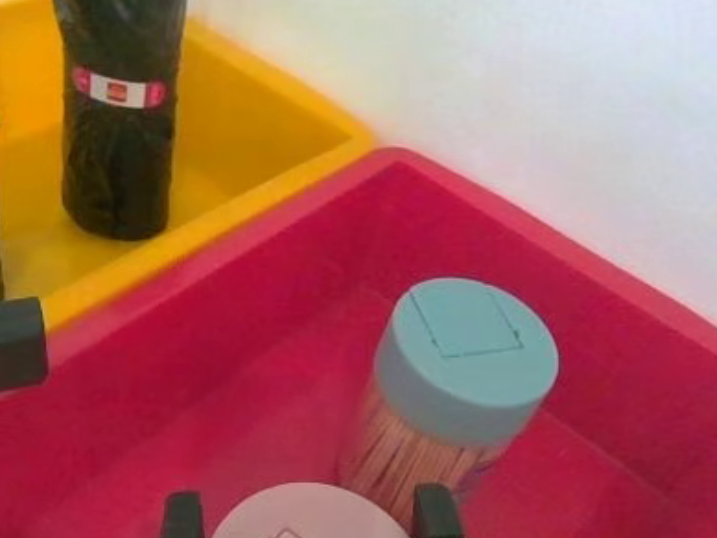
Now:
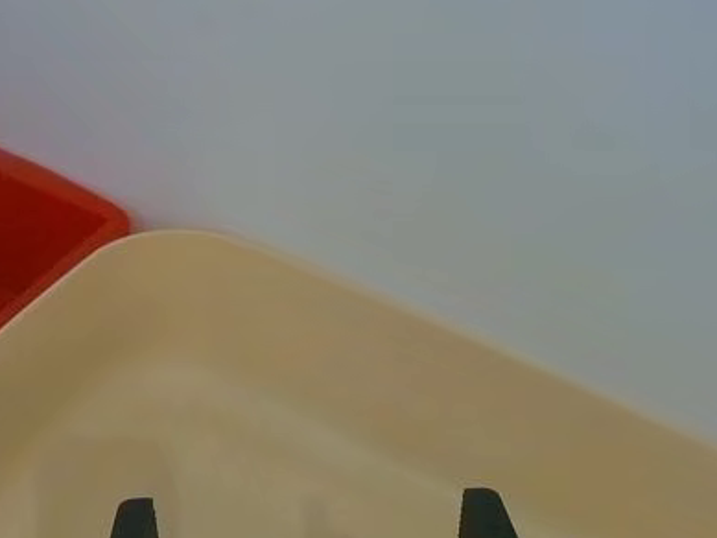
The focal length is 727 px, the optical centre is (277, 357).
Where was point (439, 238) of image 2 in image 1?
out of view
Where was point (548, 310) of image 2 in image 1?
out of view
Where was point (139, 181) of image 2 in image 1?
out of view
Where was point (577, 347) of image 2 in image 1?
out of view
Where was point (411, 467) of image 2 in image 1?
out of view
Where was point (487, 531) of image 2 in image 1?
on the gripper
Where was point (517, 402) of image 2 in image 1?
out of view
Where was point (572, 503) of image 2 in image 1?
out of view
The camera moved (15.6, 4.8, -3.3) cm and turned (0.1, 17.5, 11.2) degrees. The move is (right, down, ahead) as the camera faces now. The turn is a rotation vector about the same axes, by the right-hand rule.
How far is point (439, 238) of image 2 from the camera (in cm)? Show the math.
Same point in image 1: out of view, so can't triangulate
Depth ≈ 27.2 cm
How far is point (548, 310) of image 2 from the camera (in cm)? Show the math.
Same point in image 1: out of view, so can't triangulate
Depth ≈ 27.0 cm
